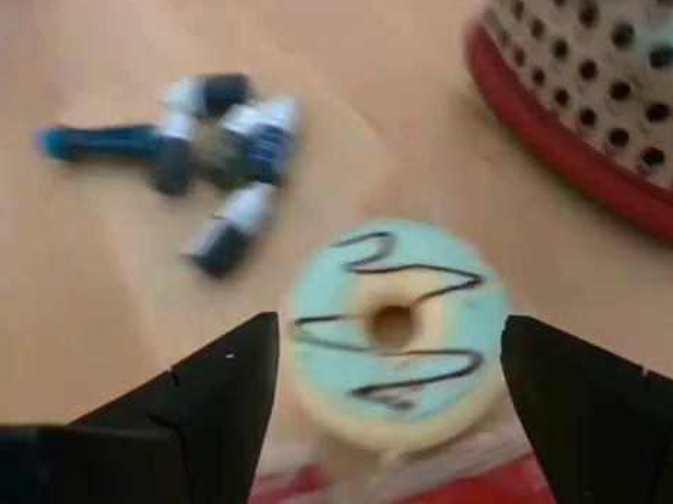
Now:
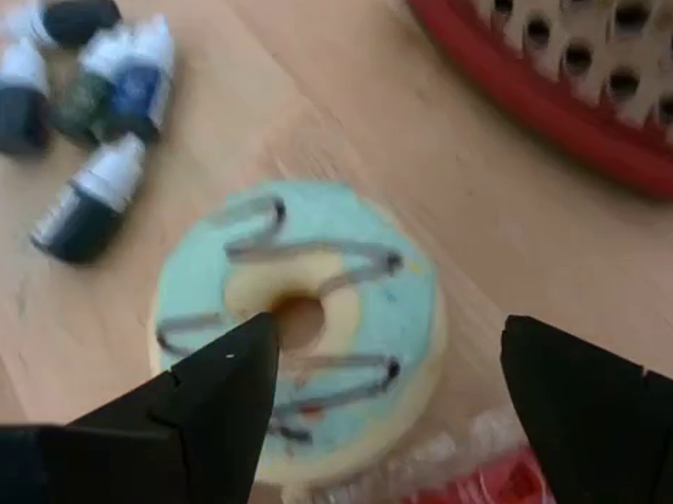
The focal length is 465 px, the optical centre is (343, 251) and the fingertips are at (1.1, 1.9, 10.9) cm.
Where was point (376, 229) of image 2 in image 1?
[461, 256]
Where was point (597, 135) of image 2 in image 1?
[635, 197]
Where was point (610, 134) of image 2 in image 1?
[645, 196]
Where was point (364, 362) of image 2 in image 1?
[454, 354]
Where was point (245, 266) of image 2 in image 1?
[359, 281]
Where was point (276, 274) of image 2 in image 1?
[383, 288]
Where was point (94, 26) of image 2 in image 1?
[233, 100]
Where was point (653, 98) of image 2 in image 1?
out of view
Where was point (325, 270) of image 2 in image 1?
[422, 285]
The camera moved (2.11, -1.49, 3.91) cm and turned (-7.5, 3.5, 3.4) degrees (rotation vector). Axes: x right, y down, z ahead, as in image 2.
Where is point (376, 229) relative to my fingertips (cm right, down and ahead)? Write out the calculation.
In image 1: (461, 256)
Lens distortion: small
Without the rotation = (461, 256) rotated by (7.5, -3.5, -3.4) degrees = (430, 189)
Disparity in x = 430 - 376 = 54 px
Pixels from centre = 430 - 343 = 87 px
Depth = (focal length × move right - pixels from centre × move ahead) / disparity = (465 × 2.11 - 87 × 3.91) / 54 = (981.15 - 340.17) / 54 = 640.98 / 54 = 11.9 cm
Right of the camera = (x - centre x) × depth / focal length = (376 - 343) × 11.9 / 465 = 0.8 cm
Down from the camera = (y - centre y) × depth / focal length = (229 - 251) × 11.9 / 465 = -0.6 cm
Offset = (right, down, depth) - fingertips = (0.8, -0.6, 11.9) - (1.1, 1.9, 10.9) = (-0.3, -2.5, 1.0) cm
Would the fingertips close on that exact spot? no
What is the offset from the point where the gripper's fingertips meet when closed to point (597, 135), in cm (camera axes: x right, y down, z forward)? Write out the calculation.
In image 1: (635, 197)
Lens distortion: small
Without the rotation = (635, 197) rotated by (7.5, -3.5, -3.4) degrees = (598, 121)
Disparity in y = 121 - 135 = -14 px
Pixels from centre = 121 - 251 = -130 px
Depth = (focal length × move down - pixels from centre × move ahead) / disparity = (465 × (-1.49) - (-130) × 3.91) / (-14) = (-692.85 - (-508.3)) / (-14) = -184.55 / (-14) = 13.2 cm
Right of the camera = (x - centre x) × depth / focal length = (597 - 343) × 13.2 / 465 = 7.2 cm
Down from the camera = (y - centre y) × depth / focal length = (135 - 251) × 13.2 / 465 = -3.3 cm
Offset = (right, down, depth) - fingertips = (7.2, -3.3, 13.2) - (1.1, 1.9, 10.9) = (6.1, -5.2, 2.3) cm
Would the fingertips close on that exact spot? no
